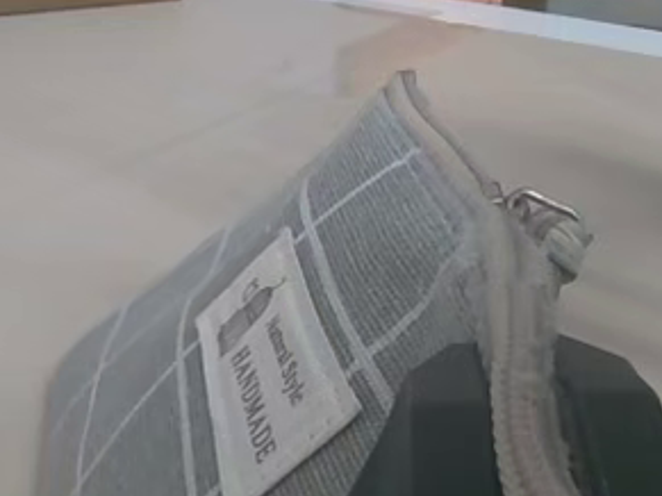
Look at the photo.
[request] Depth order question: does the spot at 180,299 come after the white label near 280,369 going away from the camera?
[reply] yes
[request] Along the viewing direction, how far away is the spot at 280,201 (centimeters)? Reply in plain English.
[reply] From where the picture was taken, the spot at 280,201 is about 18 cm away.
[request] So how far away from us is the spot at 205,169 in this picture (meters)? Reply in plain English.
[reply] The distance from the camera to the spot at 205,169 is 0.41 m.
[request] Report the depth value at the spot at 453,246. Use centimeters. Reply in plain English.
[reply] The spot at 453,246 appears at a camera distance of 11 cm.
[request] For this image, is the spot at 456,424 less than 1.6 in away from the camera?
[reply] no
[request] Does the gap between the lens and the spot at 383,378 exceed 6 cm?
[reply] yes
